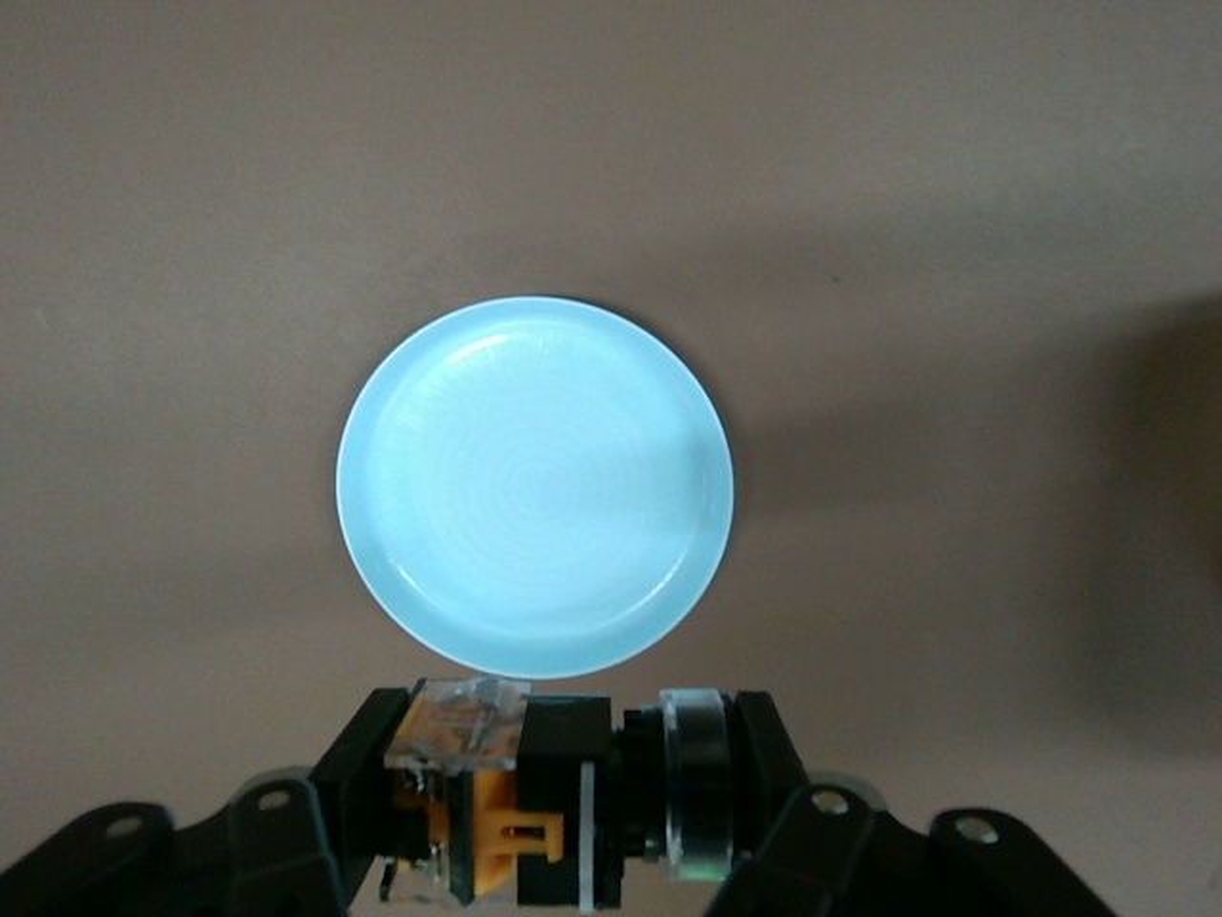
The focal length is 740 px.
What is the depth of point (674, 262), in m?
0.340
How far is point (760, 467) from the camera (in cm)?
36.4
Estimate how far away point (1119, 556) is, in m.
0.381
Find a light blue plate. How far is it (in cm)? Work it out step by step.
Position in the image: (537, 478)
Edge pixels: (337, 487), (732, 487)
Span in the image = 732 - 337 = 395 px
Real span: about 18.4 cm
Depth = focal length * real span / span in the image = 740 * 18.4 / 395 = 34.5 cm
